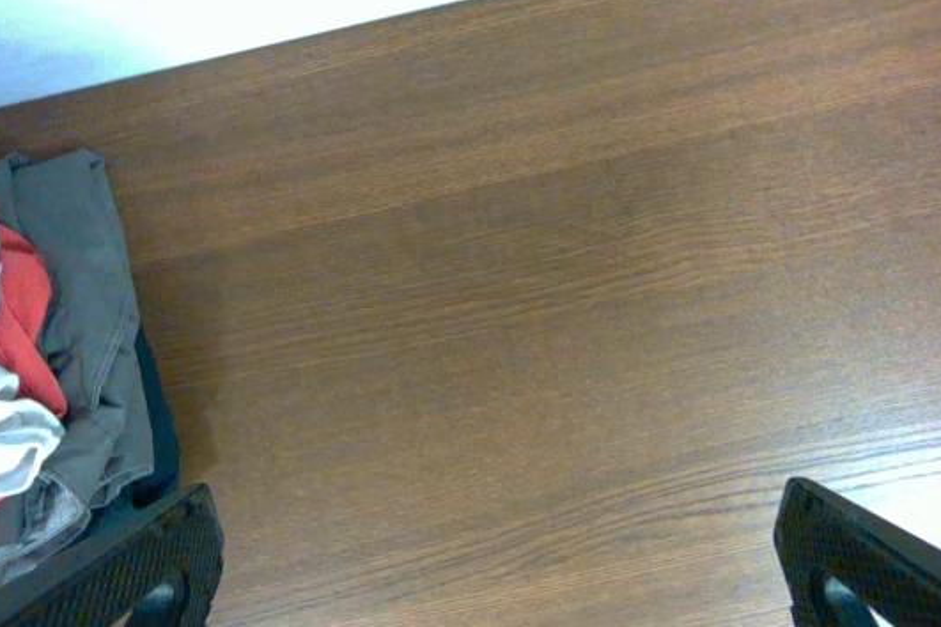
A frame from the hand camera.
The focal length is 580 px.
Measured at the fingertips, my distance to the grey garment at (54, 204) is 43 centimetres.
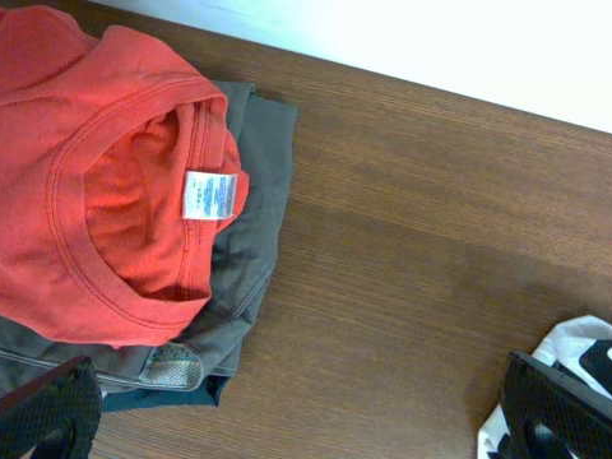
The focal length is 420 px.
Measured at the fingertips, my distance to the red garment at (42, 227) is 25 centimetres.
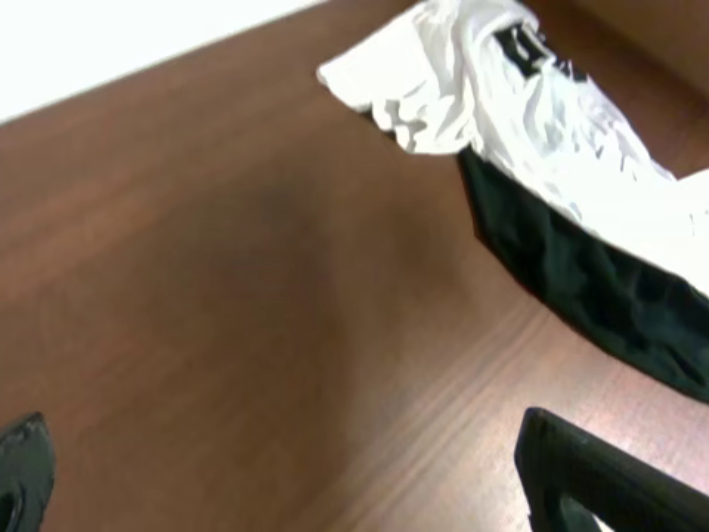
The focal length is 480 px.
Measured at the fingertips, my distance to the black garment at (632, 308) is 44 centimetres.
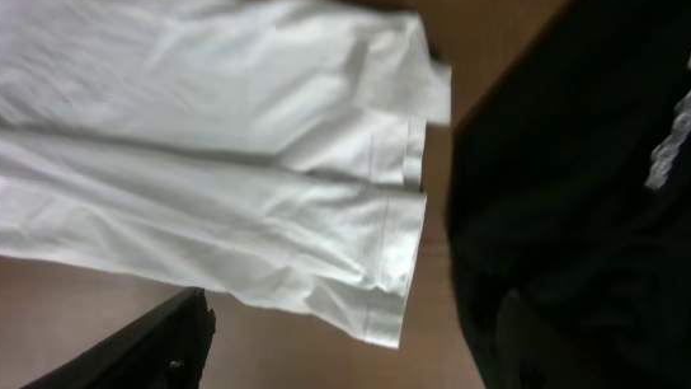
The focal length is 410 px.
Measured at the fingertips, my distance to the black garment at (631, 261) is 24 centimetres.
